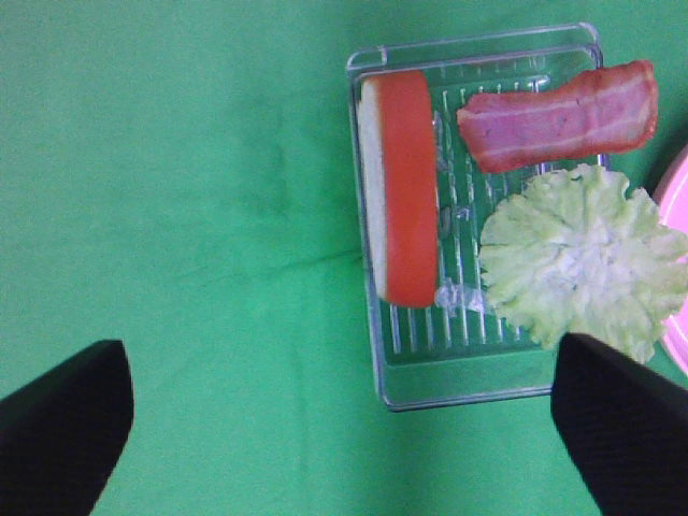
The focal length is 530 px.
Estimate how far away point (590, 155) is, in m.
0.291
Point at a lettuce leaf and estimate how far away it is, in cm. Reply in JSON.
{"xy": [578, 257], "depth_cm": 30.3}
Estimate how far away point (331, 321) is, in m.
0.339
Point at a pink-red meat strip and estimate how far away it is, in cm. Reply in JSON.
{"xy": [603, 112], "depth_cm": 27.9}
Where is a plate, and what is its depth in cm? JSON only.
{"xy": [672, 190], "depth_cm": 30.7}
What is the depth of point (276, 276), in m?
0.336
